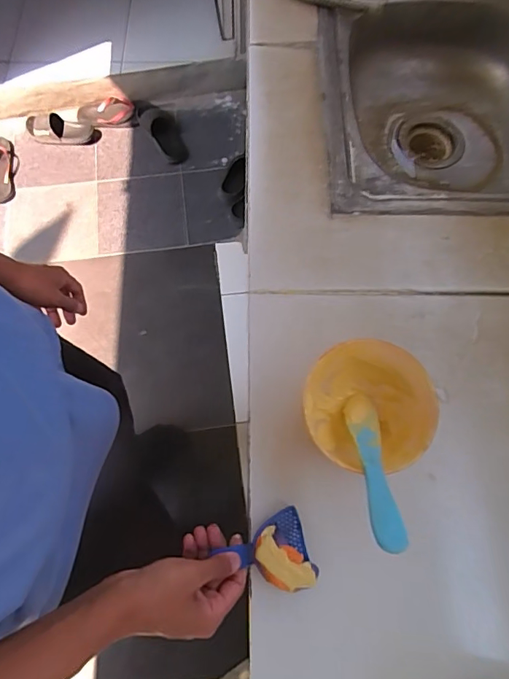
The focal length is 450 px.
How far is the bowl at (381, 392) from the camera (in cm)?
45.1
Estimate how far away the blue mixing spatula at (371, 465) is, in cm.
39.9
